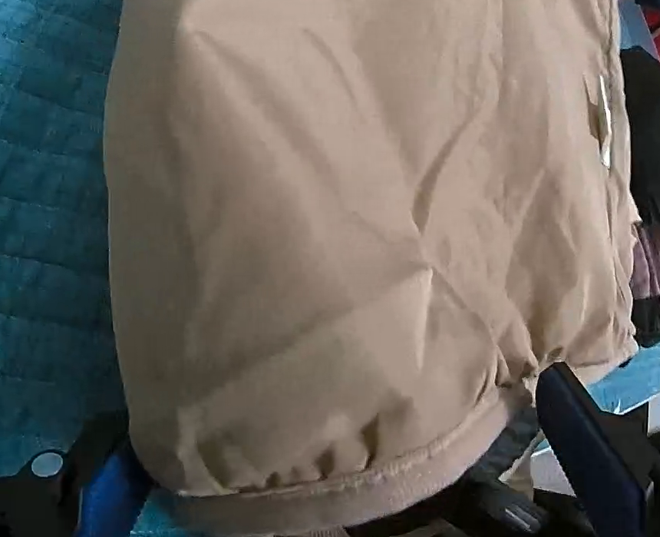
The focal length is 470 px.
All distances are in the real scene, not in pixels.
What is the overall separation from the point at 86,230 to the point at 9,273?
0.098 feet

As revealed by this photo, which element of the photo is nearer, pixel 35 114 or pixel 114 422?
pixel 114 422

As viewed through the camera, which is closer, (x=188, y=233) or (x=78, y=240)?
(x=188, y=233)

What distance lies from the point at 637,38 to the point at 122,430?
1400 mm

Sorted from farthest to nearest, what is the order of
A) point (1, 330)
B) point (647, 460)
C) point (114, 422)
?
point (1, 330), point (114, 422), point (647, 460)

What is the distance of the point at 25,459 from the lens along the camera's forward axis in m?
0.11

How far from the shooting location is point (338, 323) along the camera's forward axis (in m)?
0.08

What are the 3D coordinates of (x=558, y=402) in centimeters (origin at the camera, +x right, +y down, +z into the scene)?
(5.1, 3.1, 9.4)

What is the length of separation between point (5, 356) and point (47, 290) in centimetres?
2.5

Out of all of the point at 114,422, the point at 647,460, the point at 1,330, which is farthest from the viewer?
the point at 1,330

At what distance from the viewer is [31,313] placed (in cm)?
12.3

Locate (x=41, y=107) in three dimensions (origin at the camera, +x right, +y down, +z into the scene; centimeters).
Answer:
(-9.8, -5.2, 13.0)

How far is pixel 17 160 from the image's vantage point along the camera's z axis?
12.4 centimetres

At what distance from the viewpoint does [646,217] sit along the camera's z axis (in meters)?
0.36

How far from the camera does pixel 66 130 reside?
13.6 cm

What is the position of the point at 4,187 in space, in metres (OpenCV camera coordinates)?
(-0.103, -0.023, 0.121)

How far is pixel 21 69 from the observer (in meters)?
0.12

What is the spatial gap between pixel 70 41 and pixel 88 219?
0.219ft

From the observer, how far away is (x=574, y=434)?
86mm

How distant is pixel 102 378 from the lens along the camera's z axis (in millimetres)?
135

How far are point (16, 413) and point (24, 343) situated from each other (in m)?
0.02

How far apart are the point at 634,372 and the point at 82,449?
25.11 inches
